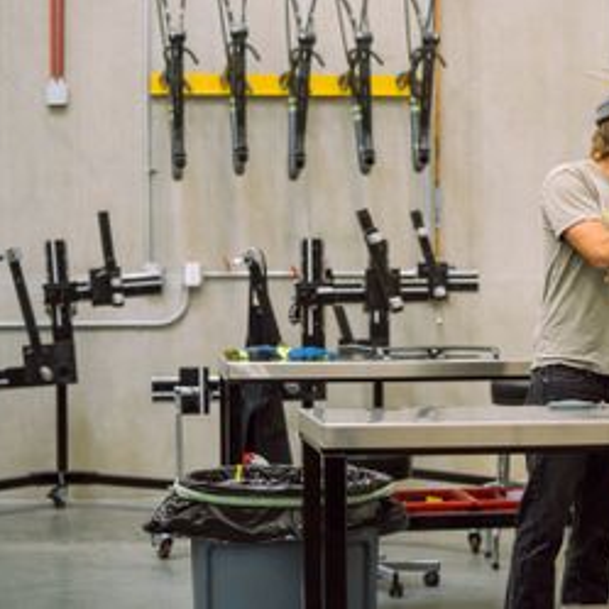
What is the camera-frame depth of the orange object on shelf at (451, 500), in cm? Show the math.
Edges: (396, 498), (522, 494)
Actual span parallel to the image plane ≈ 36.6 cm
Apparent span = √((522 − 396)² + (498 − 494)²) = 126 px
Focal length ≈ 1580 px
Distance from the camera = focal length × actual span / apparent span = 1580 × 36.6 / 126 = 459.0 cm
